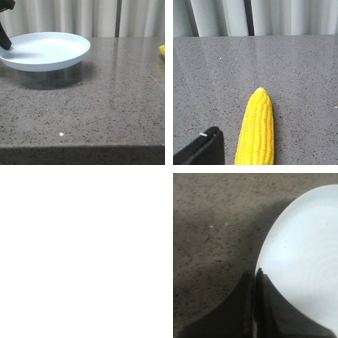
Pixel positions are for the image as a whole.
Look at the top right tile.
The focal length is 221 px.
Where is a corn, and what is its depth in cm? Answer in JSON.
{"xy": [256, 135], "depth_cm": 30.3}
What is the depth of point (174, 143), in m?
0.35
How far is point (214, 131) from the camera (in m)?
0.10
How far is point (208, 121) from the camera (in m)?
0.39
